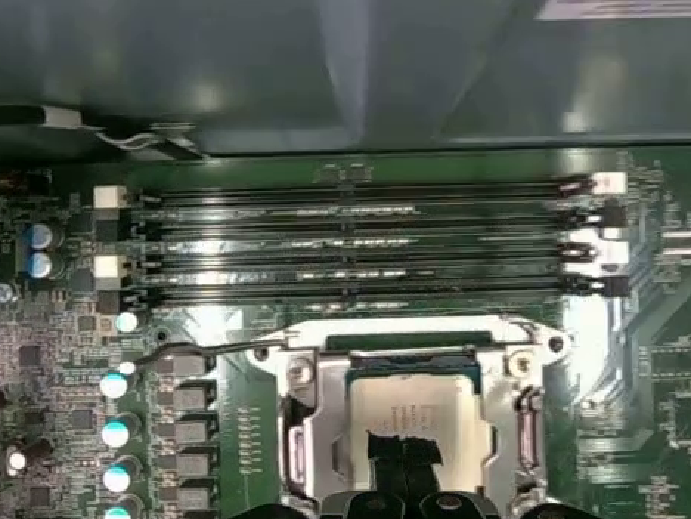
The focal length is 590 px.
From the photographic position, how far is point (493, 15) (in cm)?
8.5

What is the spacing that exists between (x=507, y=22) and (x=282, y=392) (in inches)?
5.25

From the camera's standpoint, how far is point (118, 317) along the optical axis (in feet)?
0.605

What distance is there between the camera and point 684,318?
18.7cm

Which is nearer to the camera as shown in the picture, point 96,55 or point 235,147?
point 96,55

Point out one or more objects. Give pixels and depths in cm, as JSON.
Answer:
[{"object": "green motherboard", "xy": [676, 379], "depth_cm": 18.8}, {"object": "cpu", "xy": [412, 407], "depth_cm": 18.2}]

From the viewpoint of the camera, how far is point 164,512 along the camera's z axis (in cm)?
19.3

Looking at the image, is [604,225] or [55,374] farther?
[55,374]

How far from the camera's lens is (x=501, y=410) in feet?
0.599

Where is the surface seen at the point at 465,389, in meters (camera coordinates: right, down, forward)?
(0.037, 0.040, 0.181)

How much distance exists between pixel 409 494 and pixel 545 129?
0.353 ft

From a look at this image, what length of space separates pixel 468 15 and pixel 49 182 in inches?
6.20

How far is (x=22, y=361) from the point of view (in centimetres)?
19.2

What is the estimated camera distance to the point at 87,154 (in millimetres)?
182

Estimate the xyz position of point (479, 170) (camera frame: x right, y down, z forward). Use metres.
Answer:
(0.043, -0.029, 0.186)

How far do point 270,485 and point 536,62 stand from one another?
15.1cm

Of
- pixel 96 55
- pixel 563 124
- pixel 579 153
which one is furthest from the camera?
pixel 579 153

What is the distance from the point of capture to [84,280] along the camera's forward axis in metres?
0.192
